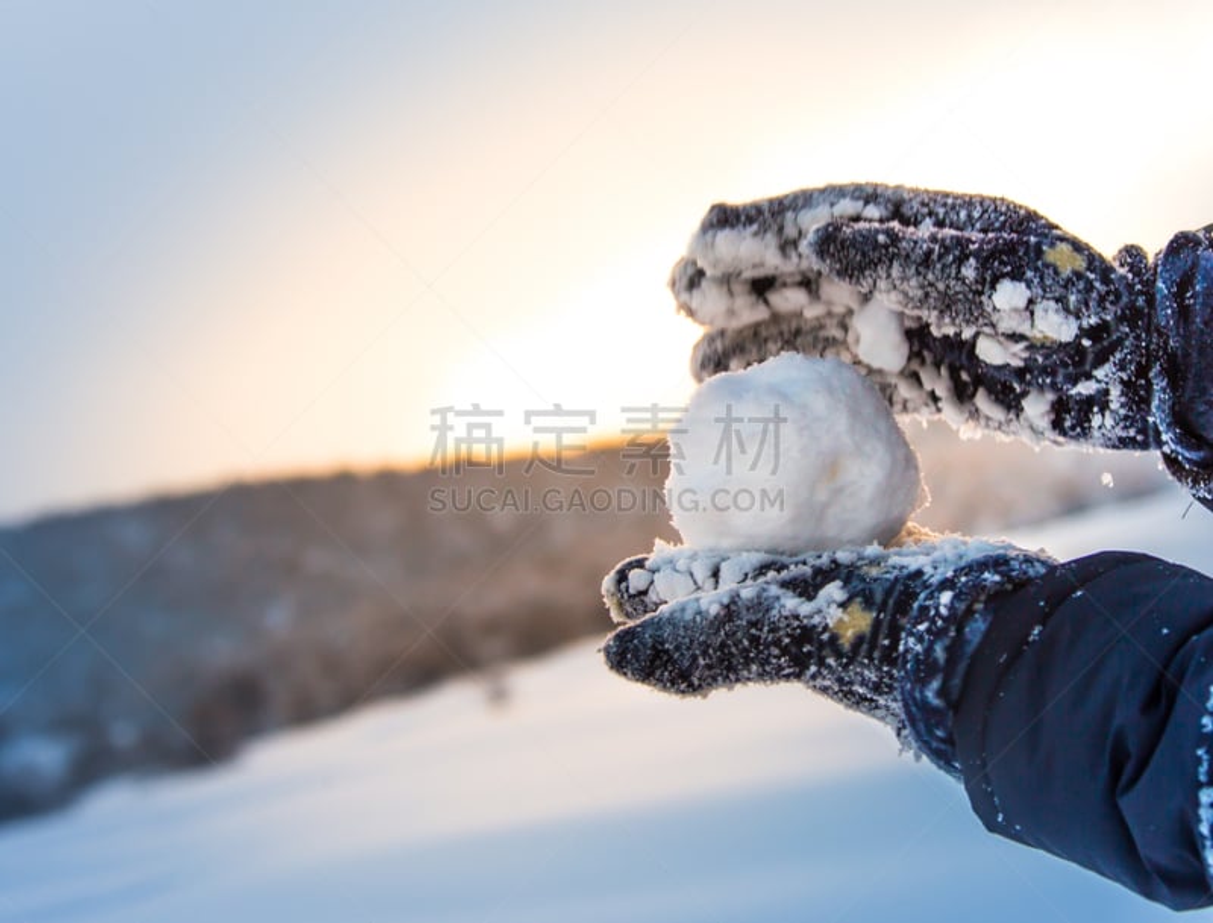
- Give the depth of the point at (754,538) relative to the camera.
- 63.4 centimeters
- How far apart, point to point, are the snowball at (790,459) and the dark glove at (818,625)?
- 10.4 centimeters
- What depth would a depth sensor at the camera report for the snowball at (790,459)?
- 62.5 centimeters
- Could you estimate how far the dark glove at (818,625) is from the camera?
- 54.0 centimeters
